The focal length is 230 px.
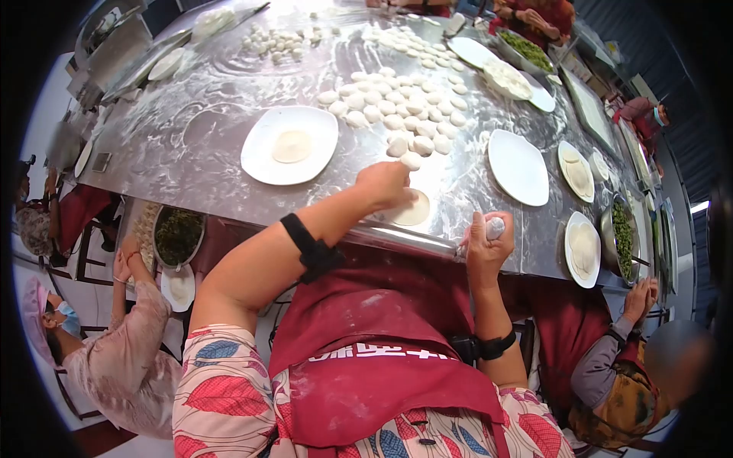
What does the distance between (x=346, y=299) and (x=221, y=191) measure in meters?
0.307

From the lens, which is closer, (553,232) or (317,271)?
(317,271)

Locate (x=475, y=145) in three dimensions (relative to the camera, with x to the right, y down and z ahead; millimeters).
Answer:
(228, -196, 442)

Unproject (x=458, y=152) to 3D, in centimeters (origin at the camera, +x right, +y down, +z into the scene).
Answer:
(17.9, -17.0, 43.1)

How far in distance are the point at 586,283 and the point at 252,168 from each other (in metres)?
0.780

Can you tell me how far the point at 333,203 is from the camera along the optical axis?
0.881 feet

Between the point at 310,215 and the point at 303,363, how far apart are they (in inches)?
7.09

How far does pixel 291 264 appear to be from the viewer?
24.5 cm

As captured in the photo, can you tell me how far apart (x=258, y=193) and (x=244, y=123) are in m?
0.184

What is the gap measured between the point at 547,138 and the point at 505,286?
0.526 m

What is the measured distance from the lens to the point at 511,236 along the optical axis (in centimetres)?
28.2

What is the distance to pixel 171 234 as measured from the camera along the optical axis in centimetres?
55.1

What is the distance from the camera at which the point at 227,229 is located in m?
0.814

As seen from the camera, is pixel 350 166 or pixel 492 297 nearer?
pixel 492 297

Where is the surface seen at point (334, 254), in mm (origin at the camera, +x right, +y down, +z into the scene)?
(-46, 24, 301)

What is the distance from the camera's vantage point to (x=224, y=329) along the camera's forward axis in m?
0.174

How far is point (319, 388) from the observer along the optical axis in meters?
0.197

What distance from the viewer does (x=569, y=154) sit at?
1.523 ft

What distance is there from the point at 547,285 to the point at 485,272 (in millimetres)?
551

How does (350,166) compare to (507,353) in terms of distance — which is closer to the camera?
(507,353)

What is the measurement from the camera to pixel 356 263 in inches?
17.08
